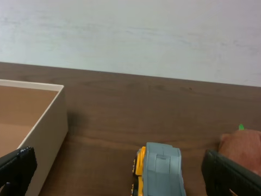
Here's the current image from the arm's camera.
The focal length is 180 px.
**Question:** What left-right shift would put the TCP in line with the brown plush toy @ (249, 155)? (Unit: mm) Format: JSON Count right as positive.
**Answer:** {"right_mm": 172}

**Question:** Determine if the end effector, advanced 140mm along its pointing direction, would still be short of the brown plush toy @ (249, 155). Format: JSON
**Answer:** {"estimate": false}

